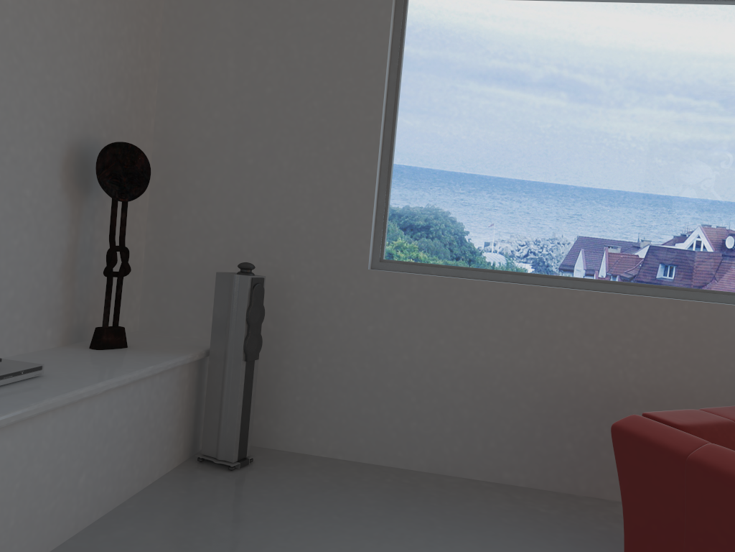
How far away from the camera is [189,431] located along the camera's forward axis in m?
3.74

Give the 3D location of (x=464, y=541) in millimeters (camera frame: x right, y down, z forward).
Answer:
(456, 1244, 2985)

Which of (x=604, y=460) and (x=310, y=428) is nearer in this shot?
(x=604, y=460)

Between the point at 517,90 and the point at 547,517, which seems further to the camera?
the point at 517,90

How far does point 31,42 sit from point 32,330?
54.7 inches

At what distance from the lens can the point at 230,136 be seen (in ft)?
13.4

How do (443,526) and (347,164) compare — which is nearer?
(443,526)

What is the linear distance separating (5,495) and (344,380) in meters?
2.06

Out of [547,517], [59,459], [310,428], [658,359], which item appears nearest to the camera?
[59,459]

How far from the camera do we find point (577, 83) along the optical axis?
3816mm

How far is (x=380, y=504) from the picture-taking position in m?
3.33

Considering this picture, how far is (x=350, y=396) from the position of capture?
13.0 ft

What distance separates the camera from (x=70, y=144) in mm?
3354

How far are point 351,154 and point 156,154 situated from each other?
4.27ft

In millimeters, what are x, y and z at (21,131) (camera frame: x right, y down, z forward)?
(-1629, -680, 2993)

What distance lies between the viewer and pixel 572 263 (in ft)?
12.6

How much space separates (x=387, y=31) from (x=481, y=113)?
0.76 metres

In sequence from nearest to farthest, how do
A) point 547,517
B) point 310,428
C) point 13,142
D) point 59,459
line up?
point 59,459 → point 13,142 → point 547,517 → point 310,428

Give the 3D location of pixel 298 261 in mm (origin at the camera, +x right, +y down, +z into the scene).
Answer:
(-432, -88, 4011)

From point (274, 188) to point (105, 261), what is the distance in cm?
110

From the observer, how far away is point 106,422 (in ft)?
9.38

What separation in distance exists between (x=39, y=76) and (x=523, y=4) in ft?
8.97

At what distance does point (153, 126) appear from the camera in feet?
13.6
